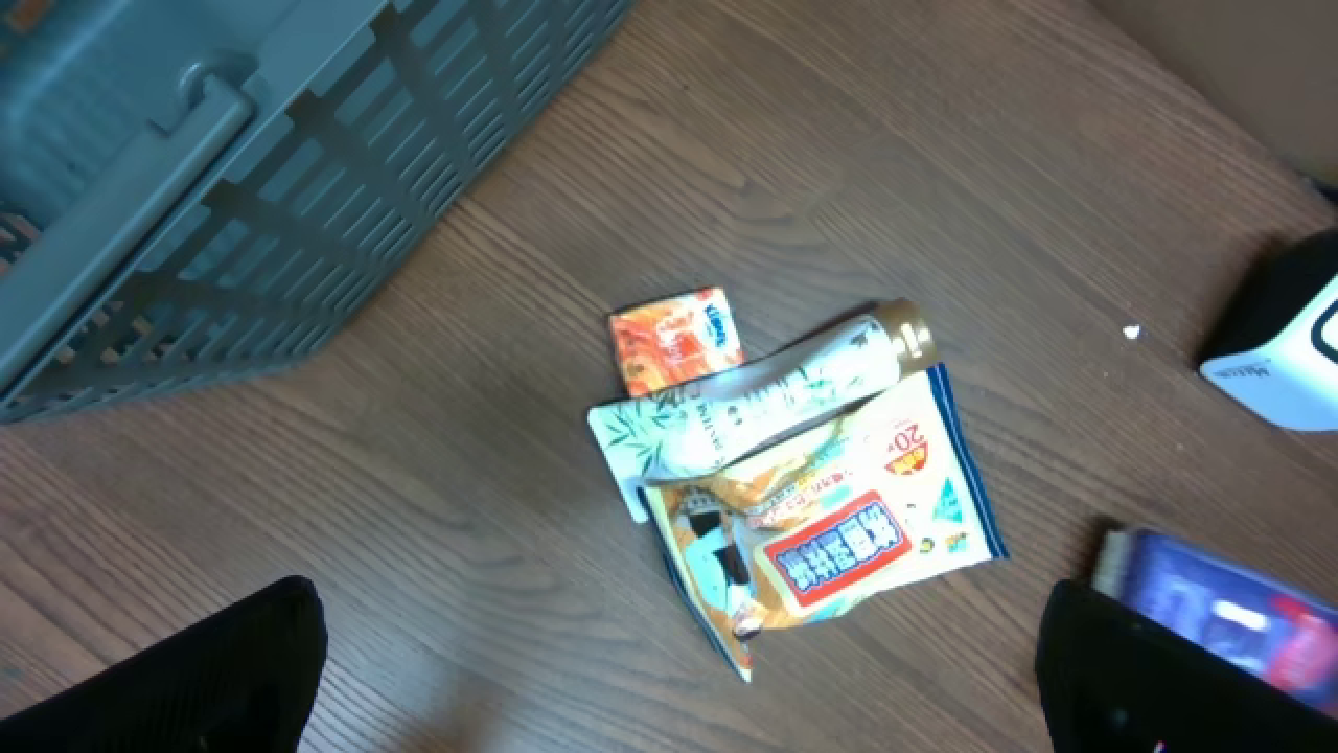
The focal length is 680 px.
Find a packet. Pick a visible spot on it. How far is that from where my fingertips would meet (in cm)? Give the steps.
Where the fingertips would meet: at (665, 619), depth: about 9.5 cm
Packet: at (847, 513), depth: about 41.7 cm
Ahead = object depth - fingertip depth = 41.7 - 9.5 = 32.2 cm
Right of the fingertips: about 10.8 cm
Down from the fingertips: about 4.9 cm
Straight-line distance = sqrt(ahead^2 + right^2 + down^2) = sqrt(32.2^2 + 10.8^2 + 4.9^2) = 34.3 cm
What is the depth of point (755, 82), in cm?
45.5
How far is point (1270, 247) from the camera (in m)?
0.485
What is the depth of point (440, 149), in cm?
32.5
